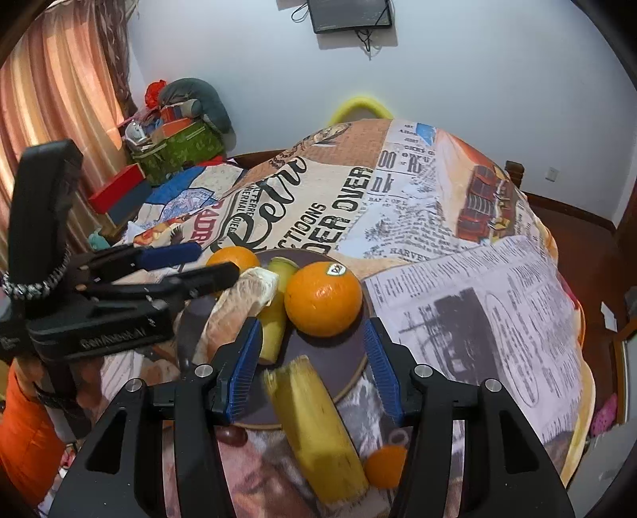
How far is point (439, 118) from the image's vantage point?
1027mm

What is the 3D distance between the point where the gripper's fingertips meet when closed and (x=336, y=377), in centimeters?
7.7

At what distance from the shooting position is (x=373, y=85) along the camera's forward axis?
1022 mm

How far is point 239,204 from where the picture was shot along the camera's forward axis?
39.9cm

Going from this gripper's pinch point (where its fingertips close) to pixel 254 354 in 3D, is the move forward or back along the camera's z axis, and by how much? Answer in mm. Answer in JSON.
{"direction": "back", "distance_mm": 31}

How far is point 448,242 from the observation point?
10.85 inches

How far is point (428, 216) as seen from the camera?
12.08 inches

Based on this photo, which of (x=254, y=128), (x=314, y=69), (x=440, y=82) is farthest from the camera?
(x=254, y=128)

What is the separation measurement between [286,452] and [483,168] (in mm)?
552

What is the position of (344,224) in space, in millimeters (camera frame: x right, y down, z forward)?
(48, -56, 347)

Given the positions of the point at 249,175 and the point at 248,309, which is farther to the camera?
the point at 249,175

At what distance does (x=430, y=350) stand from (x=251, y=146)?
1.715 meters

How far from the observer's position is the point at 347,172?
432mm

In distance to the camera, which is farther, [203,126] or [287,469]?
[203,126]

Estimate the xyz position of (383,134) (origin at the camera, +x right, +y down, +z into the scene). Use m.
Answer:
(0.160, -0.288, 0.476)

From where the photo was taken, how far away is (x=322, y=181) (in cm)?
43.2

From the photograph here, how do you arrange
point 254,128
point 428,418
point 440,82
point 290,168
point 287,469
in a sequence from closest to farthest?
point 428,418 < point 287,469 < point 290,168 < point 440,82 < point 254,128

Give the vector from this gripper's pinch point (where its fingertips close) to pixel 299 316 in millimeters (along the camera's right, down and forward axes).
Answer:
(-10, 4, 62)

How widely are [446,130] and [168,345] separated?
58.18 inches

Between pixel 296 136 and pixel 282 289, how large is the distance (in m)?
1.444

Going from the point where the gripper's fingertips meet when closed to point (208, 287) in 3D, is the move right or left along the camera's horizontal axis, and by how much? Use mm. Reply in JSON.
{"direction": "left", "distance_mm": 62}

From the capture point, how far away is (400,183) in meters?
0.392

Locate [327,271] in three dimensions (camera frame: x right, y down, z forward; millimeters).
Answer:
(13, 6, 198)

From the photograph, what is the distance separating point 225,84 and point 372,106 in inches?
37.43

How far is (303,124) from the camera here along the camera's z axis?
132.7 cm

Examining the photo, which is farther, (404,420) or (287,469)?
(287,469)

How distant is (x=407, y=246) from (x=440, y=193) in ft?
0.499
